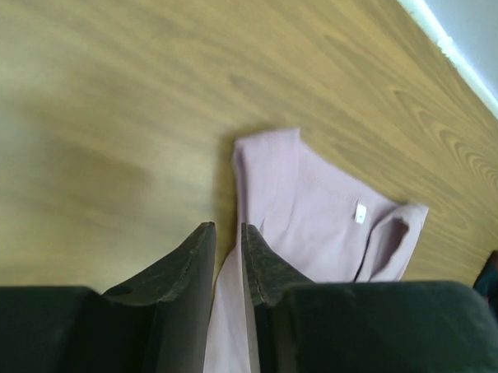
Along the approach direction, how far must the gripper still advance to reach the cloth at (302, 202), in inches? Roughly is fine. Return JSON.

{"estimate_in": 3}

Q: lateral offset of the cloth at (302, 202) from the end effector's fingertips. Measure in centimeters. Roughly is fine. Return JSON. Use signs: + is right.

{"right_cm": 6}

